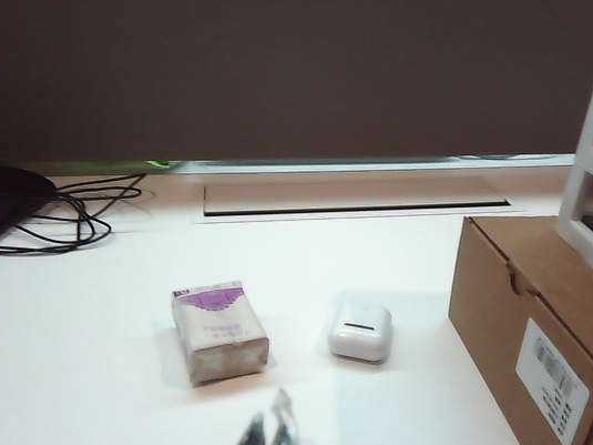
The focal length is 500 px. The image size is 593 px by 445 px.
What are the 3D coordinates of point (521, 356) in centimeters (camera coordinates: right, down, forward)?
(12.9, 7.7, 28.2)

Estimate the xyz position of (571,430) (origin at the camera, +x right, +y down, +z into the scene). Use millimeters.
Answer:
(133, 100, 235)

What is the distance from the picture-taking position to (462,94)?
0.66 metres

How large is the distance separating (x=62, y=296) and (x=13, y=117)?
299mm

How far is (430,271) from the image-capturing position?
461 millimetres

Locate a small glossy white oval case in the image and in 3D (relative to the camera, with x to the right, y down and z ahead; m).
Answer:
(360, 329), at (0.045, 0.074, 0.345)

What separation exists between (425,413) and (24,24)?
55.9cm

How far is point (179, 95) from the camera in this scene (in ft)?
2.03

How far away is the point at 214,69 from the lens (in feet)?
2.00

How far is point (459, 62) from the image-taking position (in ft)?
2.09

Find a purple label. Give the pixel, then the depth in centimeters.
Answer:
[218,331], 33.5 centimeters

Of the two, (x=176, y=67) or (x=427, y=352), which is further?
(x=176, y=67)

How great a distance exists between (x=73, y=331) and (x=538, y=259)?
325mm

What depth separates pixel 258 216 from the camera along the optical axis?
55.9 centimetres

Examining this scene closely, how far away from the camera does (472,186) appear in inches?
25.84

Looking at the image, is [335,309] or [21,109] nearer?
[335,309]

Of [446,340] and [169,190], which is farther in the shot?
[169,190]

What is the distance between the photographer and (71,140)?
2.065 ft

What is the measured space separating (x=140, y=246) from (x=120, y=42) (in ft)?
0.81
